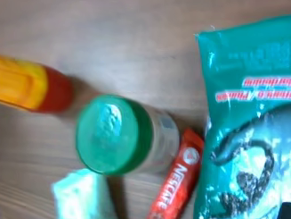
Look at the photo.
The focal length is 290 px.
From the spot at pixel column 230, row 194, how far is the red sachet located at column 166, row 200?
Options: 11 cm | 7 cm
7 cm
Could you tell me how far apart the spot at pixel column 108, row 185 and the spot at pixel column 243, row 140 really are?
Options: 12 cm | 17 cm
17 cm
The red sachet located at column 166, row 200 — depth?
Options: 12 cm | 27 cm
27 cm
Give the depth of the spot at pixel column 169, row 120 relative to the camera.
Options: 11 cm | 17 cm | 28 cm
28 cm
